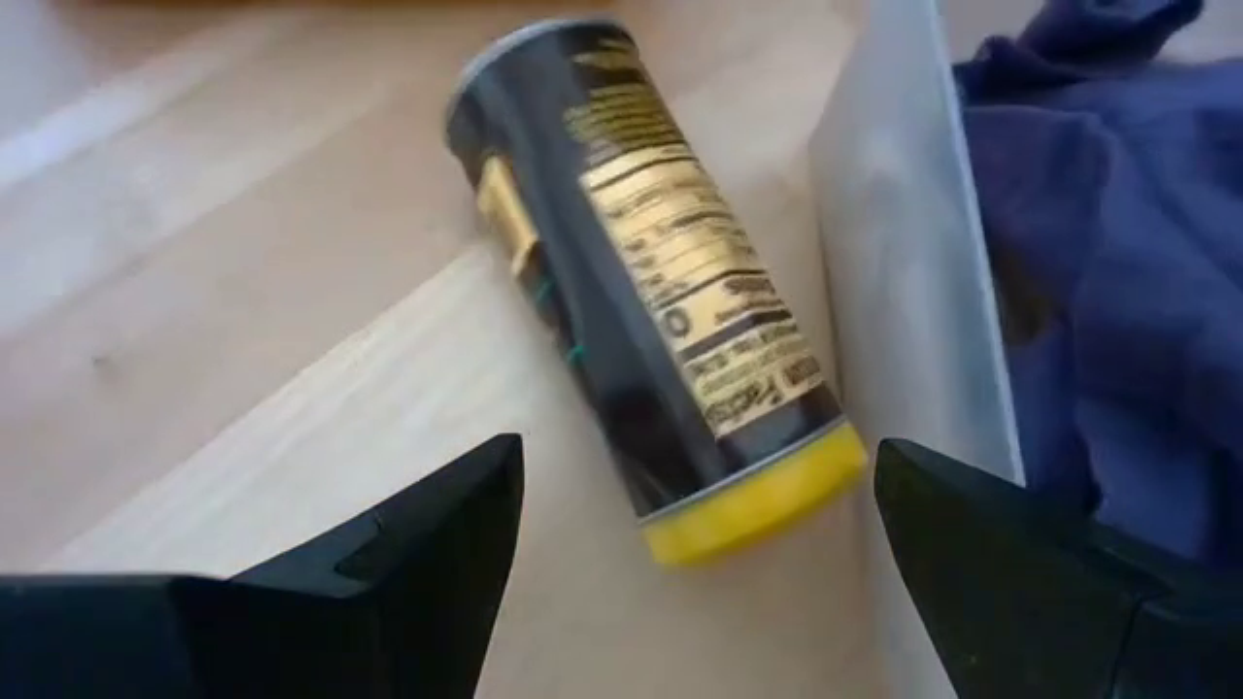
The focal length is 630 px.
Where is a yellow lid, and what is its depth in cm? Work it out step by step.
Location: (779, 494)
Opposite edges: (655, 554), (863, 448)
Span in the image = sqrt((863 - 655)**2 + (554 - 448)**2) = 233 px
True span ~ 4.5 cm
Distance = focal length * true span / span in the image = 630 * 4.5 / 233 = 12.2 cm
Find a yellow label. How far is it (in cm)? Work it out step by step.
Location: (735, 342)
Opposite edges: (633, 151), (771, 410)
Span in the image = sqrt((771 - 633)**2 + (410 - 151)**2) = 293 px
True span ~ 5.8 cm
Distance = focal length * true span / span in the image = 630 * 5.8 / 293 = 12.5 cm
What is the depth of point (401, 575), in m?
0.063
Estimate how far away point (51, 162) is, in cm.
15.8
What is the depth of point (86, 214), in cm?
15.7
